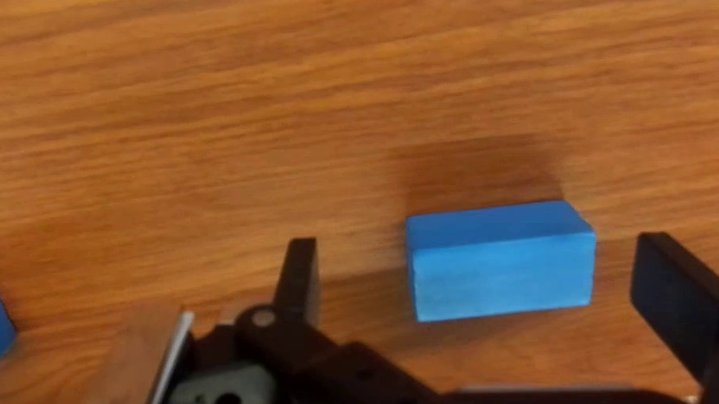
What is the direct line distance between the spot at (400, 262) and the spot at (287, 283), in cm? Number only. 9.7
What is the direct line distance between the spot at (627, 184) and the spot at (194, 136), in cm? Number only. 15.6
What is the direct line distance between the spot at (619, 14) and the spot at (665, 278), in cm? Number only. 9.3
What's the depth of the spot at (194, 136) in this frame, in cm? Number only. 20.3
